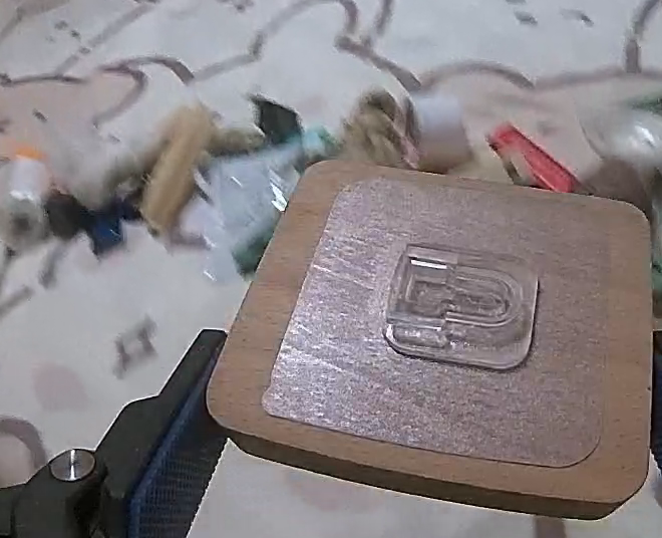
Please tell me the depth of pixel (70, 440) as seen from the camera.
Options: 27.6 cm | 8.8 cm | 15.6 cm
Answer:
27.6 cm
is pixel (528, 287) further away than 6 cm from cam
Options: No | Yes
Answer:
Yes
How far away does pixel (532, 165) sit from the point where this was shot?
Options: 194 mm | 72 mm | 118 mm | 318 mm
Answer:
318 mm
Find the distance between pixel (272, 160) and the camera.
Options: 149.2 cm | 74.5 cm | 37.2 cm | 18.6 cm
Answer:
37.2 cm
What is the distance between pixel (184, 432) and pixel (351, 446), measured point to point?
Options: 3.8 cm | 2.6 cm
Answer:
2.6 cm
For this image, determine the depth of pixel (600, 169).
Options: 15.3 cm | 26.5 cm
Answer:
26.5 cm
